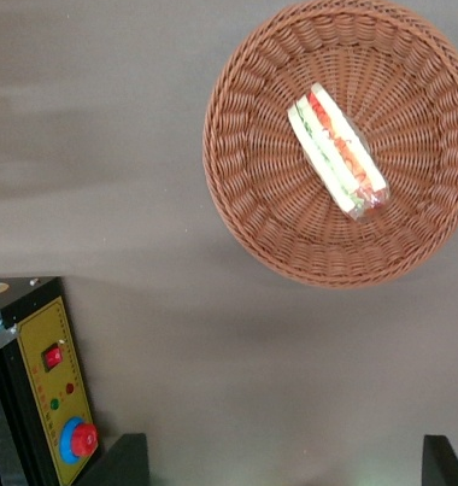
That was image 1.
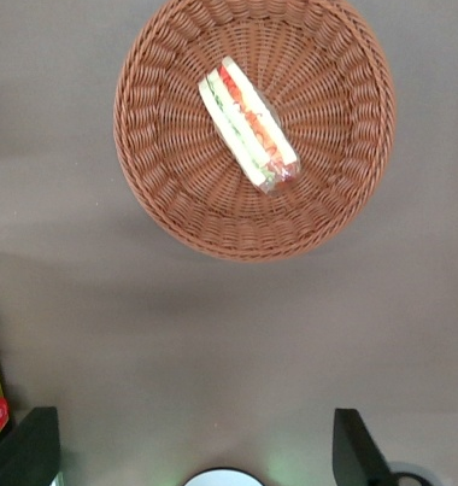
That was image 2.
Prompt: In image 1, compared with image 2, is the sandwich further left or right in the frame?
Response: right

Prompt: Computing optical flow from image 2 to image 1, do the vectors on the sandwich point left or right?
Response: right

